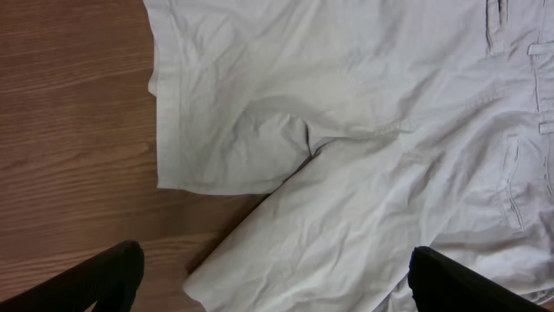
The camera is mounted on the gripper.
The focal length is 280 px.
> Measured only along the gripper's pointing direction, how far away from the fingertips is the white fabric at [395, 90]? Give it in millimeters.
298 millimeters.
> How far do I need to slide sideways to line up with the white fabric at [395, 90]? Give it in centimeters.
Right by 15.3 centimeters.
